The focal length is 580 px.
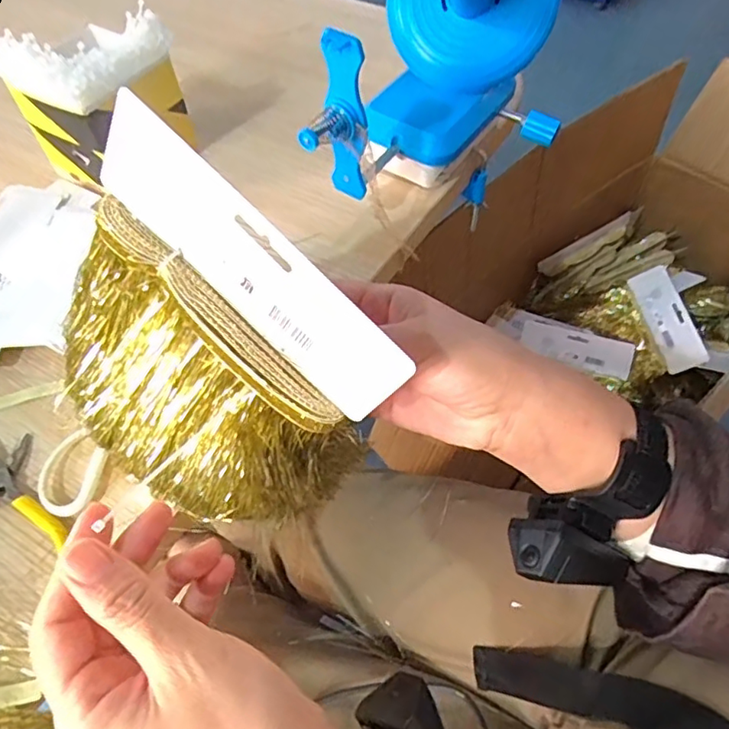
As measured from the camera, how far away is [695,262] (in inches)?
40.61

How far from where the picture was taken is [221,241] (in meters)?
0.25

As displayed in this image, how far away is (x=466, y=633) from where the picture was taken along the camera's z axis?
47.8 centimetres

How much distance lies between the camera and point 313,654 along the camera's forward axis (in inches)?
20.52

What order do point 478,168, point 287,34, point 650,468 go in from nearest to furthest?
point 650,468
point 478,168
point 287,34

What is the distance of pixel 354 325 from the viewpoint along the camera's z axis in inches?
9.46

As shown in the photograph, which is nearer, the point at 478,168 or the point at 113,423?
the point at 113,423

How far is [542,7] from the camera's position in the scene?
47.5cm

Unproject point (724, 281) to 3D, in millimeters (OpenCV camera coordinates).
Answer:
(625, -144, 1005)

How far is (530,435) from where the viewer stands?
0.29 m

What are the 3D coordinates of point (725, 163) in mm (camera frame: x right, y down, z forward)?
(598, -332, 960)

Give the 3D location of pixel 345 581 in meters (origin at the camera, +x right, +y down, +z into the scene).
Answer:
(-0.018, 0.207, 0.553)

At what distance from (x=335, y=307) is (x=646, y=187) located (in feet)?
3.25

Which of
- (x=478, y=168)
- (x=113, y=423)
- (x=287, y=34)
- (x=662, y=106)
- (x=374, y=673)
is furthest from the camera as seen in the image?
(x=662, y=106)

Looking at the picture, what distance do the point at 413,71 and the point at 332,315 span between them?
1.233ft

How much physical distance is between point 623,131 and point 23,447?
36.95 inches

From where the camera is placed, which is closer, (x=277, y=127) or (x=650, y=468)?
(x=650, y=468)

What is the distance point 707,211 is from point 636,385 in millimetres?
370

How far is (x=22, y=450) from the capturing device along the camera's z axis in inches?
15.47

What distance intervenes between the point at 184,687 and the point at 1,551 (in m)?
0.22

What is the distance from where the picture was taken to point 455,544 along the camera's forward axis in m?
0.52

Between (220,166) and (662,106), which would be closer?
(220,166)

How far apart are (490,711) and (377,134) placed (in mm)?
485
